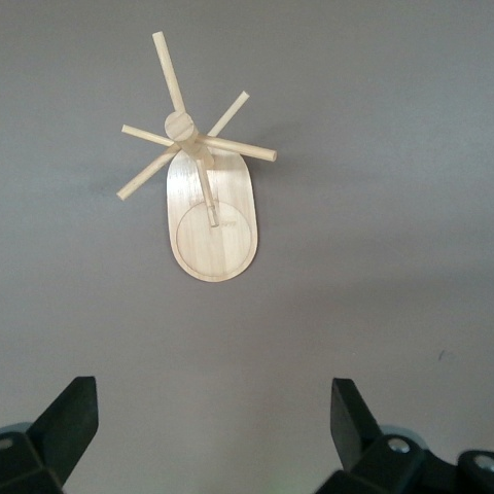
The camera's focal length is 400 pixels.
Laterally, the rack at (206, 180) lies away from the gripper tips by 0.028 meters left.
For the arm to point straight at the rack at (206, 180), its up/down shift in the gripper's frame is 0.118 meters up.
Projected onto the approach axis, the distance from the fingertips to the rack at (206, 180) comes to 0.312 meters.
